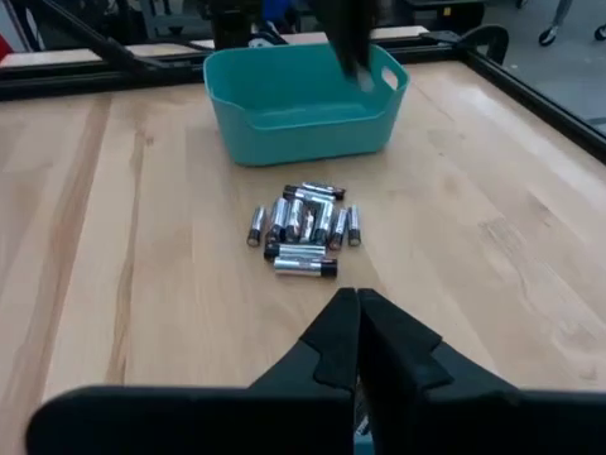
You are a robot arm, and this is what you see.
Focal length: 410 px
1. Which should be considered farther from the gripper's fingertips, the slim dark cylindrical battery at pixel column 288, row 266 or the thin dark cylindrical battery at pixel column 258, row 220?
the thin dark cylindrical battery
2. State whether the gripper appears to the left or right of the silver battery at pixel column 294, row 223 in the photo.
right
